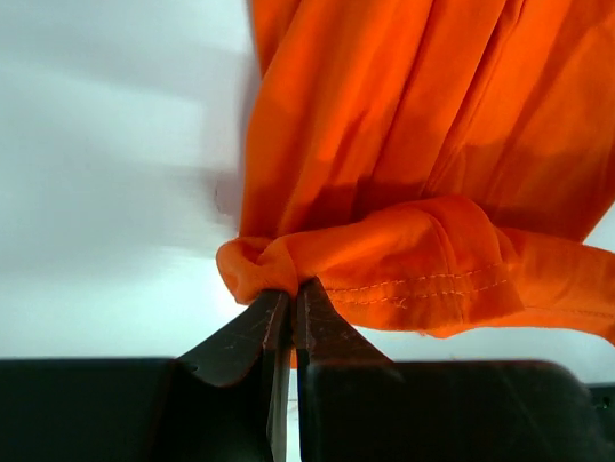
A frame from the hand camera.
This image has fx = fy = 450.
the camera and the surface at [138, 17] more than 20 cm apart? True or false?

False.

the camera and the orange shirt at [424, 125] more than 25 cm apart? True or false?

False.

the camera and the surface at [152, 46] more than 6 cm apart? True or false?

True.

the camera and the surface at [418, 98] more than 7.6 cm apart? True or false?

True.

the camera and the surface at [204, 95] more than 8 cm apart? True or false?

True.

the camera and the surface at [180, 10] more than 7.7 cm apart? True or false?

True.

